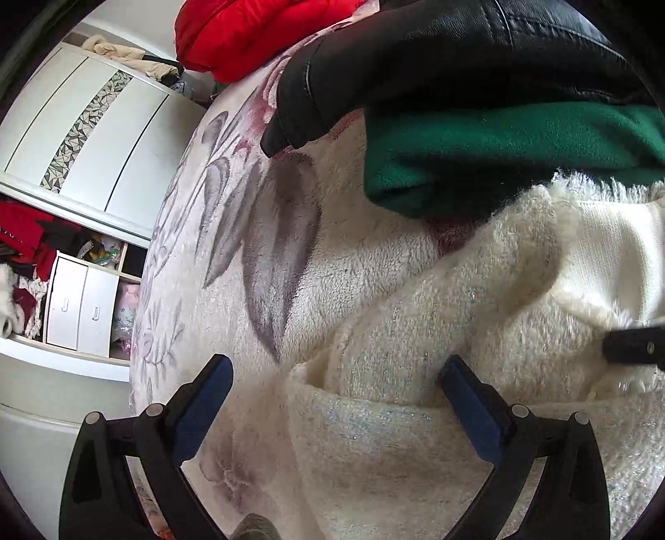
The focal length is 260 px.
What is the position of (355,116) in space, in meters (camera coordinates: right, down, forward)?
(0.024, -0.187, 0.240)

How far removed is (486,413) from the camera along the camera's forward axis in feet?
0.216

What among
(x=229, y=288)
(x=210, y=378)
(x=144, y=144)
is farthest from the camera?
(x=144, y=144)

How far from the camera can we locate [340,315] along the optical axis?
19.3 centimetres

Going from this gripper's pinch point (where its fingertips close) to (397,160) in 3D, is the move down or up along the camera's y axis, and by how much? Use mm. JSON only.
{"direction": "up", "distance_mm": 99}

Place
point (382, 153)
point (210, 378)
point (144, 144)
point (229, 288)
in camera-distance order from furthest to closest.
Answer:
point (144, 144), point (229, 288), point (382, 153), point (210, 378)

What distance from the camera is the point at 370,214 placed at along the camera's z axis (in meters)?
0.199

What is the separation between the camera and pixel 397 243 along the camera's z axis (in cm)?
17.9

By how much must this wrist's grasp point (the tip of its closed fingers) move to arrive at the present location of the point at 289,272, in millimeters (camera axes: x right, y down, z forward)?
(-41, -46, 105)

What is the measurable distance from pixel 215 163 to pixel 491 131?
0.504m

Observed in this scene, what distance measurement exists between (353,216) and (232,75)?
0.839 meters

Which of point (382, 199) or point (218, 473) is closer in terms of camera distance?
point (382, 199)

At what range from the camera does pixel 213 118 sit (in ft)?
1.950

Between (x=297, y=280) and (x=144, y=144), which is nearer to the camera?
(x=297, y=280)

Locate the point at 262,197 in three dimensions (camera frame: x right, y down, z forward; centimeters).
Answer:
(-8.9, -10.7, 29.5)

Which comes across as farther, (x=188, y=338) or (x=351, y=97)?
(x=188, y=338)

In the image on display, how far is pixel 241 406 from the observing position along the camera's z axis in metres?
0.231

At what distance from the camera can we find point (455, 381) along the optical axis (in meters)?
0.093

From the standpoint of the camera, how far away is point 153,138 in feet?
3.142

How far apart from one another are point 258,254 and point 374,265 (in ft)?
0.461

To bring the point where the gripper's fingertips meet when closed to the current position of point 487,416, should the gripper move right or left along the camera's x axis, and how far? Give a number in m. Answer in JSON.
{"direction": "right", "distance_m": 0.050}

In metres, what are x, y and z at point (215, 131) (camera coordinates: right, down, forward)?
(-0.305, -0.398, 0.524)

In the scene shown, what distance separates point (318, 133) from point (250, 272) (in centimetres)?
17.9

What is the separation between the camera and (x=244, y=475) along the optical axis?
0.206m

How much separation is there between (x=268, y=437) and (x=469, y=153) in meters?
0.260

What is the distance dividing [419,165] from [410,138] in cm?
1.5

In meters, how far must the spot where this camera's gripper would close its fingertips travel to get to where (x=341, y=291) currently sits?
0.074
